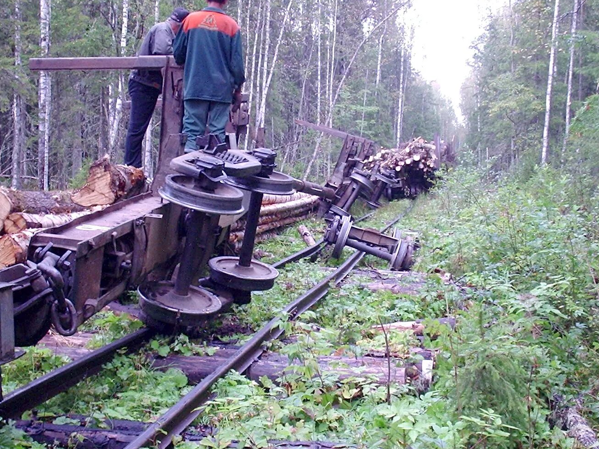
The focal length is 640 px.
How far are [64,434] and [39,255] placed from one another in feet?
2.94

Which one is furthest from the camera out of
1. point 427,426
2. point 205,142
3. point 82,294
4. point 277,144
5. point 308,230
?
point 277,144

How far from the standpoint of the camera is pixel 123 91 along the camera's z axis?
16722mm

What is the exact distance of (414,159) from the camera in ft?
71.7

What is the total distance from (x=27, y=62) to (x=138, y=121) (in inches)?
501

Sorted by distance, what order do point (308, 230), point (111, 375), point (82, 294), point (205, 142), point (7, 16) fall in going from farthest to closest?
point (7, 16) → point (308, 230) → point (205, 142) → point (111, 375) → point (82, 294)

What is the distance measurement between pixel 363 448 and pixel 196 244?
211 centimetres

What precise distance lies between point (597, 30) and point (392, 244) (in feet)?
80.2

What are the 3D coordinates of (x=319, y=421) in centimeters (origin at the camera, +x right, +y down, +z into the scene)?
(10, 106, 346)

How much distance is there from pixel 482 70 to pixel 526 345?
4550 centimetres

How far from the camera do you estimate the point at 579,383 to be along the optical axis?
404cm

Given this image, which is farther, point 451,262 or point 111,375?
point 451,262

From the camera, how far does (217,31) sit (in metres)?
5.06

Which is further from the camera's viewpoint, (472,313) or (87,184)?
(87,184)

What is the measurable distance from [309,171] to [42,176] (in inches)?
582

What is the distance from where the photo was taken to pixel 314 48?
35.7m

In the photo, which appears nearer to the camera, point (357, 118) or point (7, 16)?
point (7, 16)

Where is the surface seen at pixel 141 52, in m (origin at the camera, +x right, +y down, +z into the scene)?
(-1.67, -1.83, 6.64)

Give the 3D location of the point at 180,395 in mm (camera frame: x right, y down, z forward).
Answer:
(-715, 1030, 3835)

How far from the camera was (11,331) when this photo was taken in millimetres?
2455

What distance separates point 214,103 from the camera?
5.16 metres

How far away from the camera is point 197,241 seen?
441 centimetres

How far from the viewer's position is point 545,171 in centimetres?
1364
